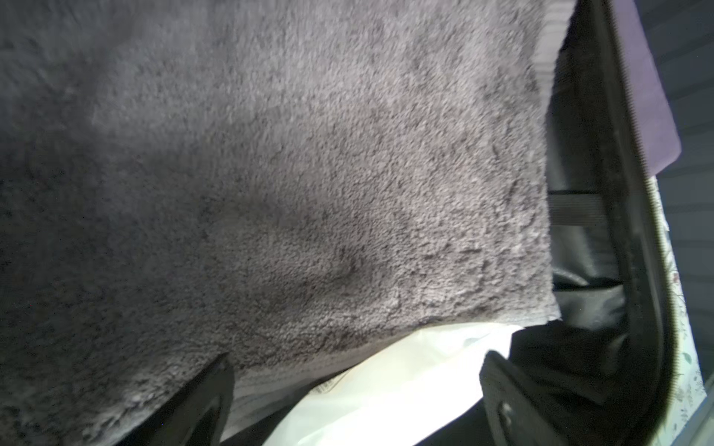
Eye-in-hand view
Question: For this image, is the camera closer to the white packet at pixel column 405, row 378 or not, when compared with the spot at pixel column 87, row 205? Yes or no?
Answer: No

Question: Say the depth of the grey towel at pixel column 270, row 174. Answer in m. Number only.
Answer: 0.120

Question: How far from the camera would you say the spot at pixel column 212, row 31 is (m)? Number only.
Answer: 0.113

